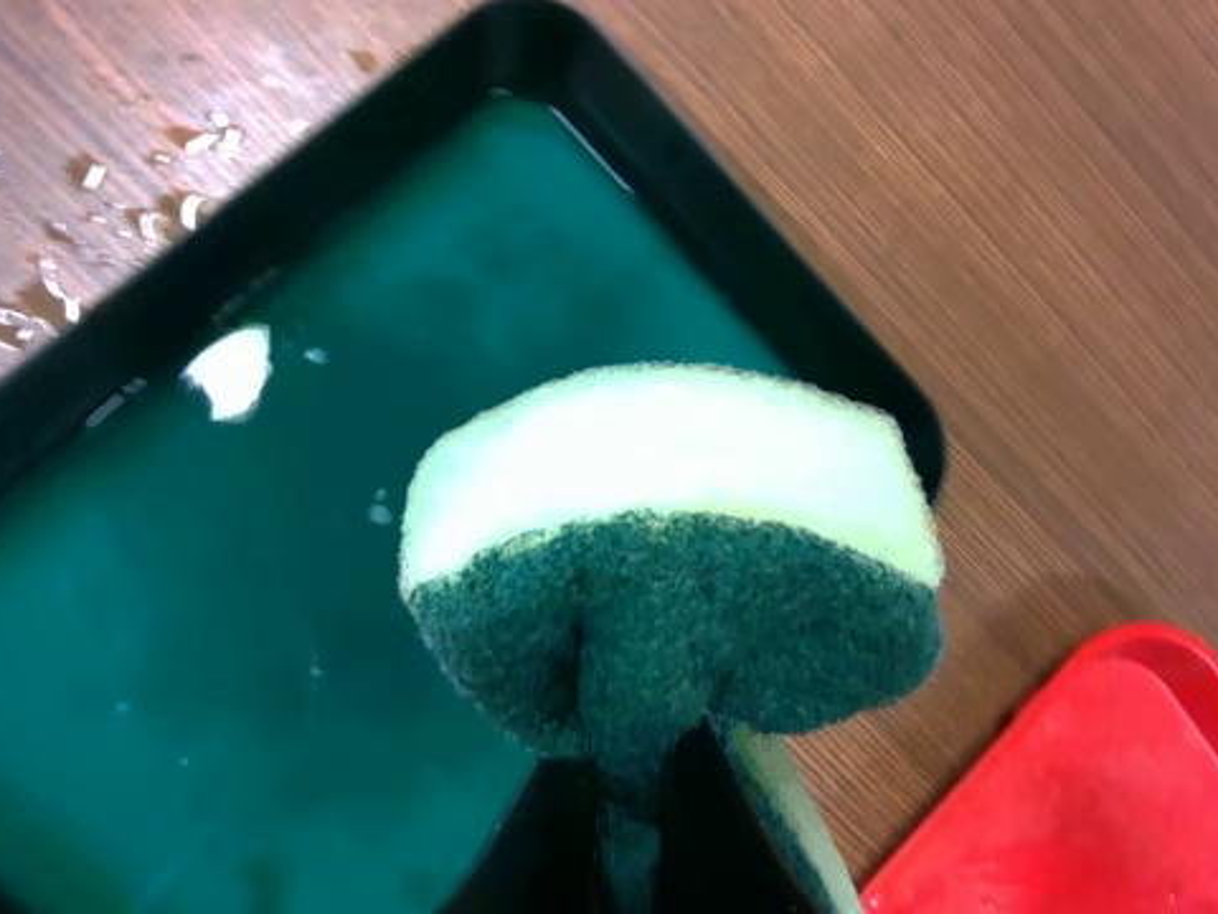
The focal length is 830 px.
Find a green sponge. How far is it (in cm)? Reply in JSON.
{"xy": [671, 572], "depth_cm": 7.0}
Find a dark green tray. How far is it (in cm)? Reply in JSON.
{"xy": [153, 724], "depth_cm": 21.5}
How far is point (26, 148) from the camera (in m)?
0.221
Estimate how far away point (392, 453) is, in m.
0.237
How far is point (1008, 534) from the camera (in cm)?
29.5
